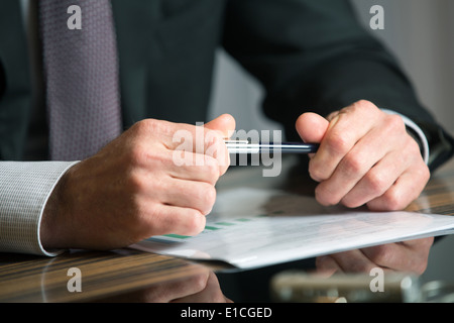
Q: How far does the black pen at (269, 147) lie from the point of view of this shot?
A: Approximately 51.5 cm
